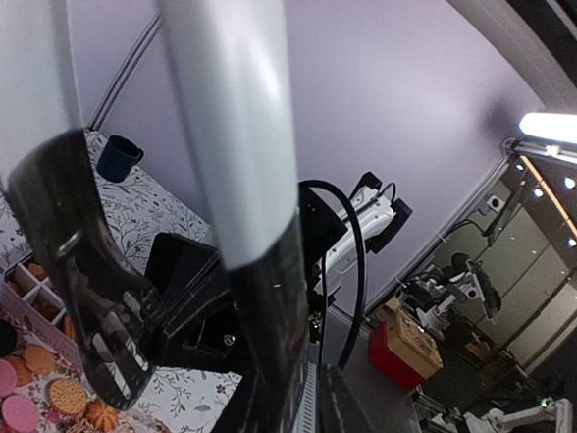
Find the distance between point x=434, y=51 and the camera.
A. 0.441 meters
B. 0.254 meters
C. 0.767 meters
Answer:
C
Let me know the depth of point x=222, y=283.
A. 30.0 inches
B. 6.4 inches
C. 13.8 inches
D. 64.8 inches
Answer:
B
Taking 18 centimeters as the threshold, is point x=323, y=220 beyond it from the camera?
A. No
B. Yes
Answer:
B
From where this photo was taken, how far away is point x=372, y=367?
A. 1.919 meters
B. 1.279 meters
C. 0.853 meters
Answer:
C
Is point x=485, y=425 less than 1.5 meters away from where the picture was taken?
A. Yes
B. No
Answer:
A
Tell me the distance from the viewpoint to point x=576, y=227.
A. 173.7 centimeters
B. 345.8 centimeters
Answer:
B
